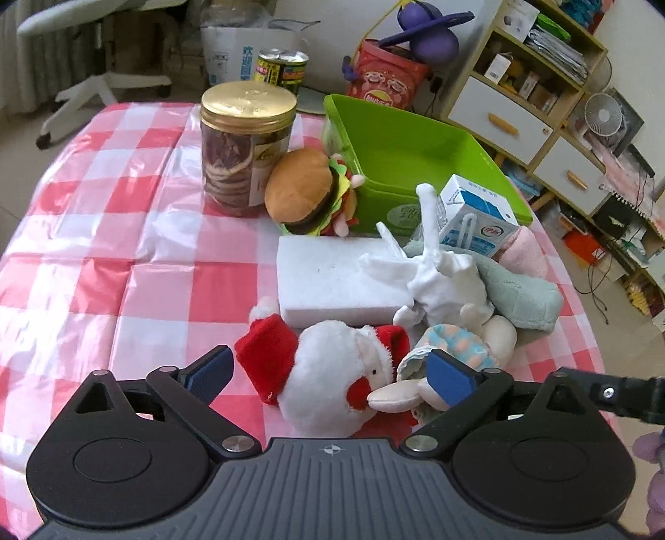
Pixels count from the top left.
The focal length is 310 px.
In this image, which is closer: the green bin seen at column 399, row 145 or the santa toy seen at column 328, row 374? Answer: That would be the santa toy.
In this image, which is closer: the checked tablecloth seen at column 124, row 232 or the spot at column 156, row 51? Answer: That would be the checked tablecloth seen at column 124, row 232.
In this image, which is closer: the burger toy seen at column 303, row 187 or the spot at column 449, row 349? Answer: That would be the spot at column 449, row 349.
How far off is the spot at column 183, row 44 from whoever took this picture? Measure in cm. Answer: Approximately 84.7 cm.
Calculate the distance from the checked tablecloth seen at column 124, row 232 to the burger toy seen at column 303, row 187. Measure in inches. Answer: Roughly 6.7 in in a straight line.
